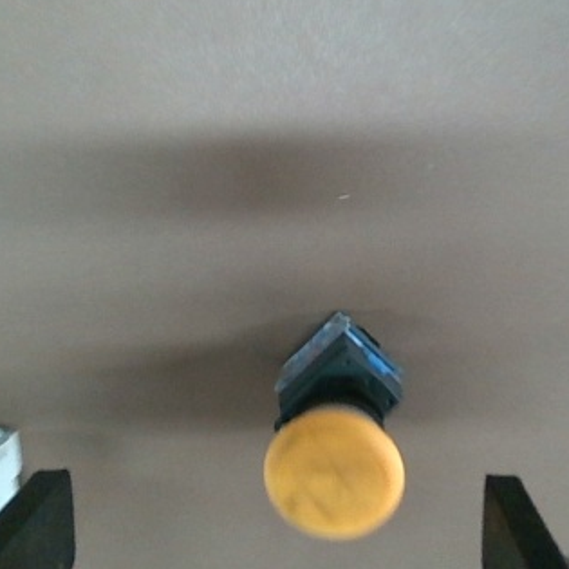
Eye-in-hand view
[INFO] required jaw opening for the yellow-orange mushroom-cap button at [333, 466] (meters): 0.039
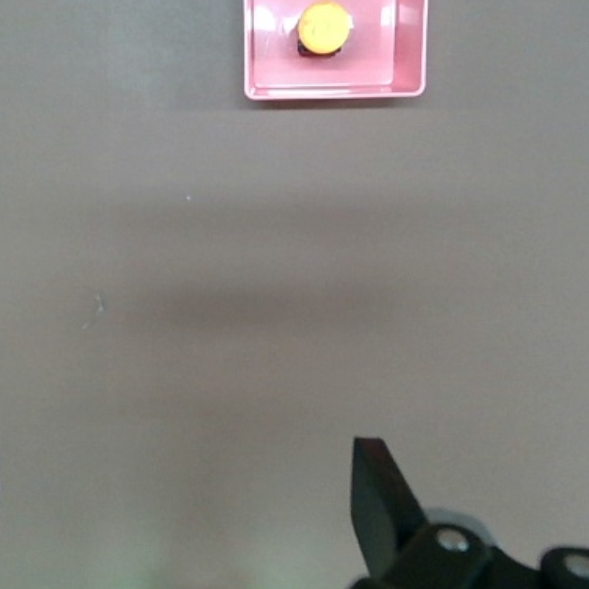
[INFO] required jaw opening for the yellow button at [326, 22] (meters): 0.039
